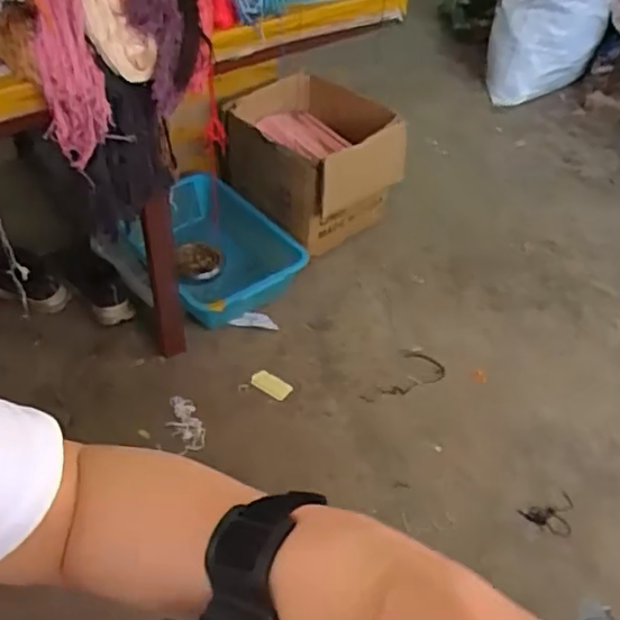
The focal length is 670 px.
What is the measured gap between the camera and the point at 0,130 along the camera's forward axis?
3.015 feet

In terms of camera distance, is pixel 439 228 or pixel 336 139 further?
pixel 439 228

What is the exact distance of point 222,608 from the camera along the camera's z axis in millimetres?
274

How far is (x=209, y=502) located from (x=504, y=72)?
7.100ft

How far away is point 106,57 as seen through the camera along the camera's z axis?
3.026 ft

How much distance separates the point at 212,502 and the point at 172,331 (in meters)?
1.186

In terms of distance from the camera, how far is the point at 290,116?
68.18 inches

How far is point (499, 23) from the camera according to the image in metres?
2.347

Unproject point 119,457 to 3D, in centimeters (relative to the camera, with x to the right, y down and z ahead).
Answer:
(-10.2, 7.9, 34.7)

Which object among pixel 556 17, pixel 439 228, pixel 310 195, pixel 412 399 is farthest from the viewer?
pixel 556 17

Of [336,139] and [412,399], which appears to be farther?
[336,139]

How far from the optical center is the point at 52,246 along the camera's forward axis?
163.0cm

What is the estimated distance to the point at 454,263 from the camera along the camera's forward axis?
1632 mm

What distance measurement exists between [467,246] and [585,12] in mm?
860

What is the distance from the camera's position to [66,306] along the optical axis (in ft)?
4.938

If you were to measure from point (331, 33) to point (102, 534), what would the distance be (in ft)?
3.340

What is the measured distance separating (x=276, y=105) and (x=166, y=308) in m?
0.596

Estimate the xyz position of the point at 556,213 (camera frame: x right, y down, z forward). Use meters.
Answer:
(0.658, -0.252, 1.870)

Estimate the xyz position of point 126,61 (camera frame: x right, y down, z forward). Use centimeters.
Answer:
(-25.2, -33.7, 93.1)

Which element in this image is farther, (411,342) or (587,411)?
(411,342)

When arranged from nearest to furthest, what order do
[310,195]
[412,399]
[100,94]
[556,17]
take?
[100,94], [412,399], [310,195], [556,17]

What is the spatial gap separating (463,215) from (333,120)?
0.493 m

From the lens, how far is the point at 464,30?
2503 mm
